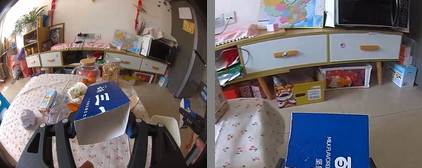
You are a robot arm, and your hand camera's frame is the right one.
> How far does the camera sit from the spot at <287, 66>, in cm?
The depth is 93.1 centimeters.
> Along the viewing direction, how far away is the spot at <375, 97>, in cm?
Depth: 99.9 centimeters.
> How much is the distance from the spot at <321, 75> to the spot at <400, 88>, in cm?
approx 55.9 centimeters
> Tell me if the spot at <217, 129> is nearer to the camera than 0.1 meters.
nope
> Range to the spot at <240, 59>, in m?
I'd say 0.849 meters.
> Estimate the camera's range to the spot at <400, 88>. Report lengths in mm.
About 1086 millimeters.
